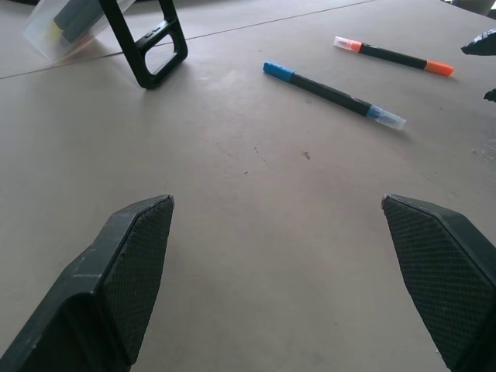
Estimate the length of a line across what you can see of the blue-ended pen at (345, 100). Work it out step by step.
Actual size ≈ 14.3 cm
Edges: (264, 65), (403, 125)
Size in the image = sqrt((403 - 264)^2 + (125 - 65)^2) = 151 px
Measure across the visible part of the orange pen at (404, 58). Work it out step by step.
Actual size ≈ 13.5 cm
Edges: (335, 41), (452, 71)
Size in the image = sqrt((452 - 335)^2 + (71 - 41)^2) = 121 px
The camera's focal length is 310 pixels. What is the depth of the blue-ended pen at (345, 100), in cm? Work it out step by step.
Distance = focal length * actual size / size in the image = 310 * 14.3 / 151 = 29.4 cm
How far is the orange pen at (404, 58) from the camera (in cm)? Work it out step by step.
Distance = focal length * actual size / size in the image = 310 * 13.5 / 121 = 34.6 cm
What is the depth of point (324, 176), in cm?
21.9
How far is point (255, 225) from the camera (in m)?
0.18
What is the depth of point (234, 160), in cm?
22.1
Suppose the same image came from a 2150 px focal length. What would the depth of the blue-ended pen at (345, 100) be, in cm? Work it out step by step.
Distance = focal length * actual size / size in the image = 2150 * 14.3 / 151 = 203.6 cm
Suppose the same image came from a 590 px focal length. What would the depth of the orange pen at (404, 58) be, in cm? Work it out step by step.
Distance = focal length * actual size / size in the image = 590 * 13.5 / 121 = 65.8 cm
